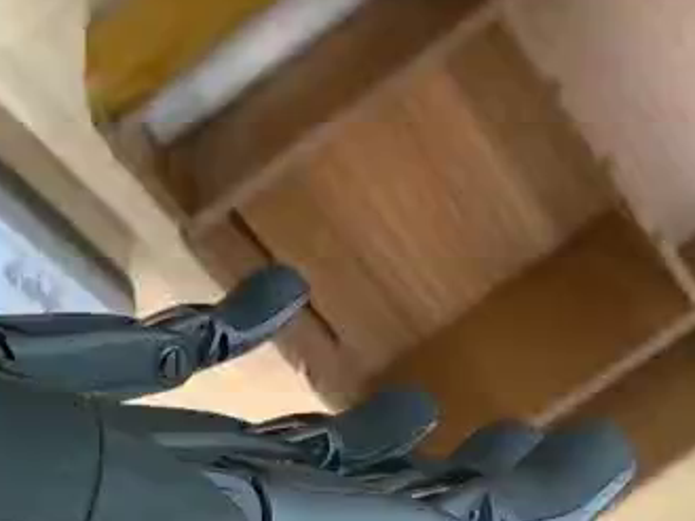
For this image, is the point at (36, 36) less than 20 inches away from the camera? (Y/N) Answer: Y
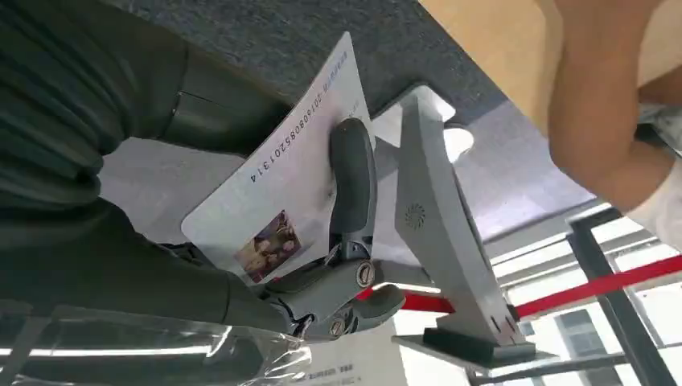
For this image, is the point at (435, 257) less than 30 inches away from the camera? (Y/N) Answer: N
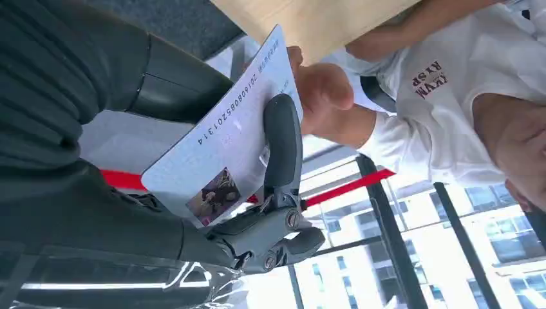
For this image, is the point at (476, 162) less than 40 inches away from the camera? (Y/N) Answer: Y
